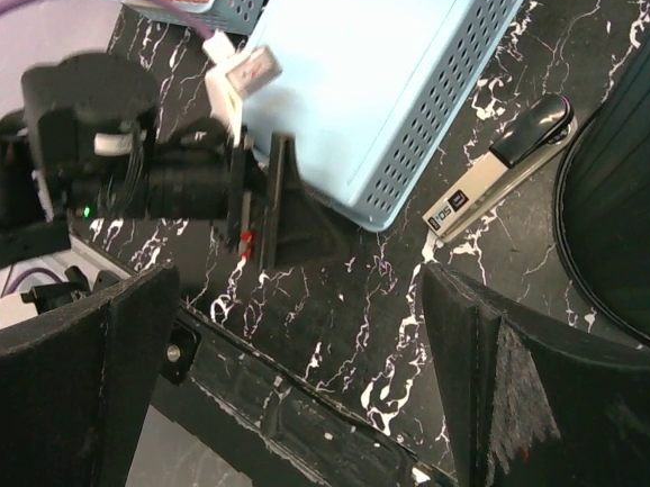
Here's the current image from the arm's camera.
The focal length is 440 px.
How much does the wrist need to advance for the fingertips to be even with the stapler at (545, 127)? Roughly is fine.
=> 179 mm
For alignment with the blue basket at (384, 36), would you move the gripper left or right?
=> right
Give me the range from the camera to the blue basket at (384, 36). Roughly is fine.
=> 371 mm
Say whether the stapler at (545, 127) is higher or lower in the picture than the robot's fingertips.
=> higher
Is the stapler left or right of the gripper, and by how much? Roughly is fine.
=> right by 178 mm
